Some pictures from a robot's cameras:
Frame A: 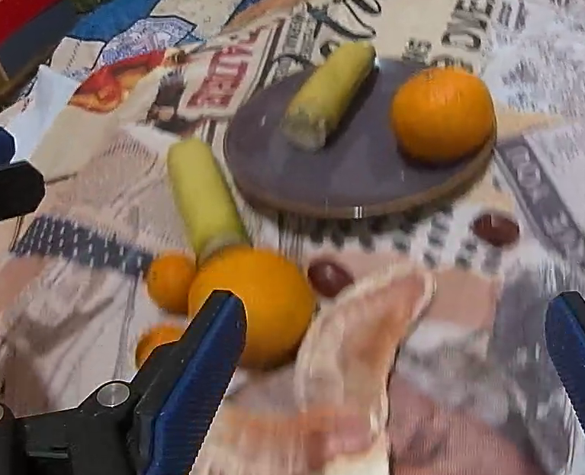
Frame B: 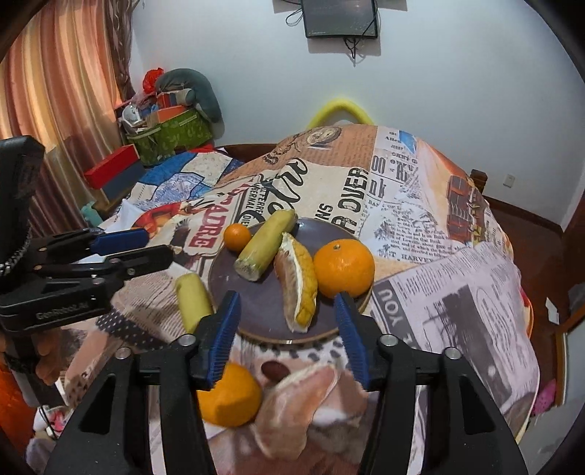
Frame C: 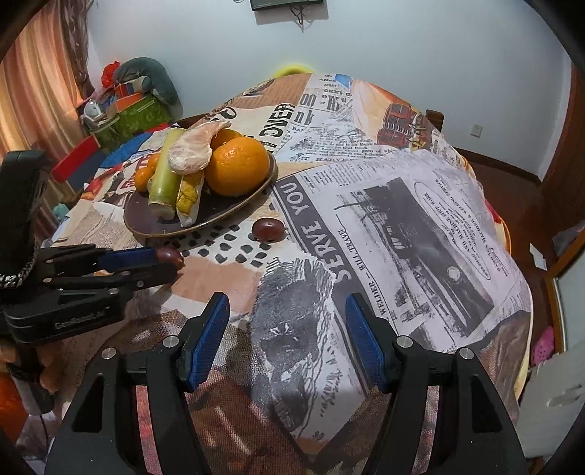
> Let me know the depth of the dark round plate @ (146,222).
0.217m
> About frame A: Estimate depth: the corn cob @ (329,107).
0.329m
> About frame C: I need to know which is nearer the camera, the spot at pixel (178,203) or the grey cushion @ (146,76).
the spot at pixel (178,203)
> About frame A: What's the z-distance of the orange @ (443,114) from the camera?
0.269m
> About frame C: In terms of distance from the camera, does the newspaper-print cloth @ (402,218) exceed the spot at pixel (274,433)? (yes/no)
yes
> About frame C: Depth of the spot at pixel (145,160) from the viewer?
0.330m
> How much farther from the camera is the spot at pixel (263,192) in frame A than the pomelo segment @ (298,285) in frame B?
0.092m
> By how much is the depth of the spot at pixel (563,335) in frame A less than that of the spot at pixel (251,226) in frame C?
0.106m
